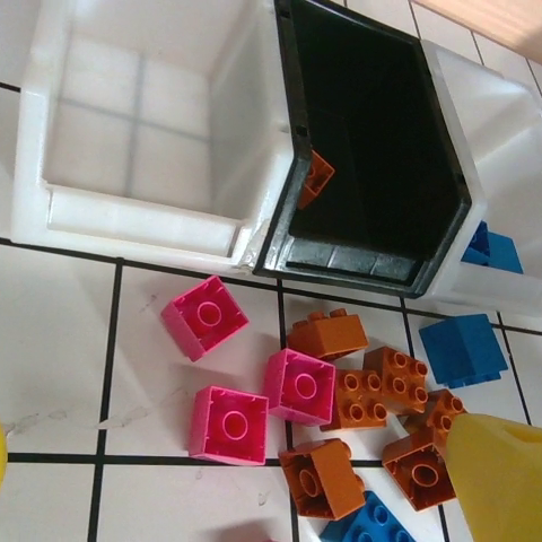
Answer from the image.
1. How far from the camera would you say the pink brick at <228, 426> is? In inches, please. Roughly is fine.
8
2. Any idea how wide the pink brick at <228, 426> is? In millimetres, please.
36
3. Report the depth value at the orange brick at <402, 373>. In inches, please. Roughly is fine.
10
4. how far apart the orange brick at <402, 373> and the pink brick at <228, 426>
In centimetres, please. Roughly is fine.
12
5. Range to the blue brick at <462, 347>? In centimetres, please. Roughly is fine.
28
